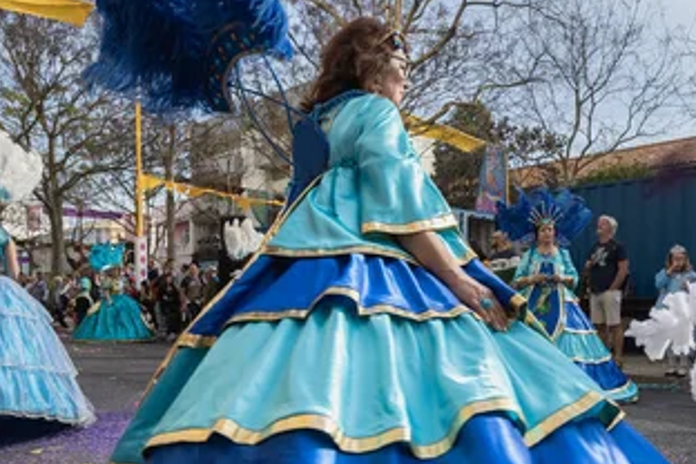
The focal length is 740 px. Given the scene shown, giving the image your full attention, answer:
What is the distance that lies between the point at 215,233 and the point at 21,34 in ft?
67.7

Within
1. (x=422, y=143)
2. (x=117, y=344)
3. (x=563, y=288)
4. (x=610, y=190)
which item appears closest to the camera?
(x=563, y=288)

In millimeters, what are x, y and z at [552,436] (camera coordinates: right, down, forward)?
(450, 449, 1586)

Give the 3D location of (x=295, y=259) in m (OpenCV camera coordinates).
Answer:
(-0.13, 0.07, 1.91)

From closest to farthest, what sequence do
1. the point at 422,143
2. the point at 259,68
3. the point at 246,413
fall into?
the point at 246,413
the point at 259,68
the point at 422,143

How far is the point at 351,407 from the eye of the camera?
5.04 ft

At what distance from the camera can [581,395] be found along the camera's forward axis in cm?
168

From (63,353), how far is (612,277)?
20.9 feet

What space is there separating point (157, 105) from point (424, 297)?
143 cm

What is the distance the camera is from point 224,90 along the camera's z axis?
105 inches

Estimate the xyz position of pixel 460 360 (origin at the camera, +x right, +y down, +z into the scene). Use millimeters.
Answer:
(259, 295, 1678)

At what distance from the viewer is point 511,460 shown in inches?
56.3

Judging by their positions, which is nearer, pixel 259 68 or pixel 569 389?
pixel 569 389

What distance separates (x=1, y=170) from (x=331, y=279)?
4.36m

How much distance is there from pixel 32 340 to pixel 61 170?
60.9 ft

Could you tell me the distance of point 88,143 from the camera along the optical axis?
21584mm

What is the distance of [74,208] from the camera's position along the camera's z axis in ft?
85.4

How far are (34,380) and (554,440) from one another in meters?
4.05

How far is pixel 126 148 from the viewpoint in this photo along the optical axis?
71.7 ft

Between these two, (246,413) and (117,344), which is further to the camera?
(117,344)

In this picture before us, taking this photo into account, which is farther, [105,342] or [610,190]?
[105,342]

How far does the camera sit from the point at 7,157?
5.51 metres

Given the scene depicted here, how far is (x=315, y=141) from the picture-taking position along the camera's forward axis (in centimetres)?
232
